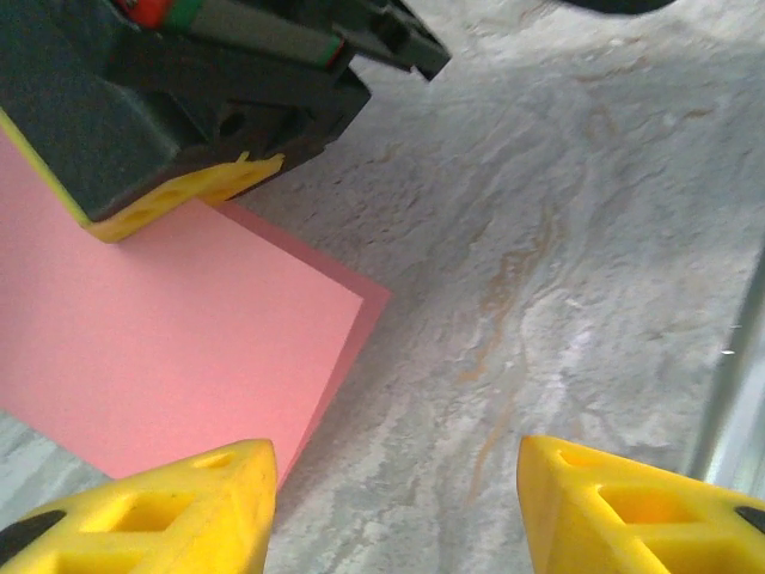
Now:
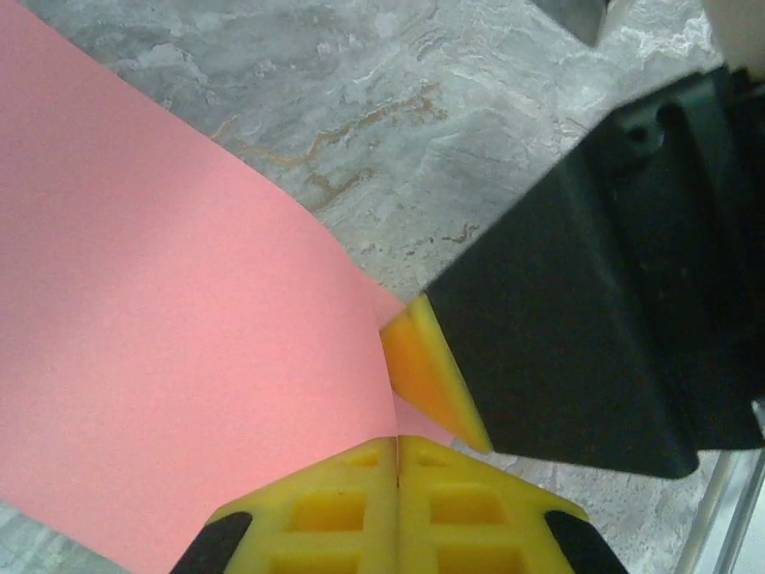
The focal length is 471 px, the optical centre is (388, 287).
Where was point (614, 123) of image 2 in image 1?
moved
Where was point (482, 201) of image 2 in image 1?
[401, 121]
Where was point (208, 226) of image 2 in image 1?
hidden
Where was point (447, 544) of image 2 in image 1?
on the gripper
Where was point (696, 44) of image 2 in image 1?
out of view
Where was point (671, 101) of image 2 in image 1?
moved
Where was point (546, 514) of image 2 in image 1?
on the gripper
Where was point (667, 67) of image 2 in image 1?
out of view
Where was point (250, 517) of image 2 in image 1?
on the gripper
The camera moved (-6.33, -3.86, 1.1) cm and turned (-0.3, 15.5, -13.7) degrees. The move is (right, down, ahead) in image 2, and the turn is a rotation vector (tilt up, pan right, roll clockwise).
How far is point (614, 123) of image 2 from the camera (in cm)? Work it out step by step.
In image 1: it moved, so can't triangulate
Estimated depth ≈ 7.6 cm
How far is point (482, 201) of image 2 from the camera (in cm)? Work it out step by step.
In image 1: (401, 121)
Lens distortion: small
Without the rotation = (401, 121) rotated by (0.3, -15.5, 13.7) degrees = (313, 108)
Parallax in x = 313 - 482 = -169 px
Pixels from centre = 313 - 388 = -75 px
Depth = (focal length × move right - pixels from centre × move ahead) / parallax = (471 × (-6.33) - (-75) × 1.1) / (-169) = (-2981.43 - (-82.5)) / (-169) = -2898.93 / (-169) = 17.2 cm
